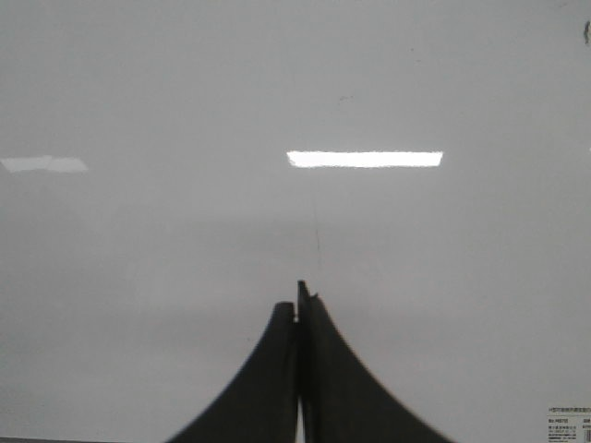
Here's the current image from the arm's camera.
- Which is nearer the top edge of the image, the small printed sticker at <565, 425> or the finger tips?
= the finger tips
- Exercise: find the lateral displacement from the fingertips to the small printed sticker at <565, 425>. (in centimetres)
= right: 18.5
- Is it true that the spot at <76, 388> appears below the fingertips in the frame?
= yes
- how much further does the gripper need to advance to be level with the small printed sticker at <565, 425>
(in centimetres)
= 14.8
